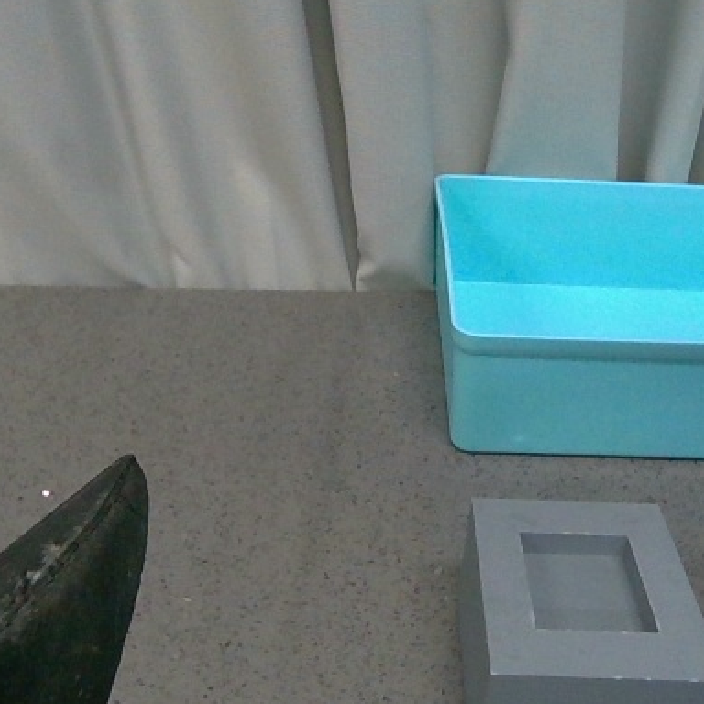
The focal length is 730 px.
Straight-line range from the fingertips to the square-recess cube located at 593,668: 0.221 metres.
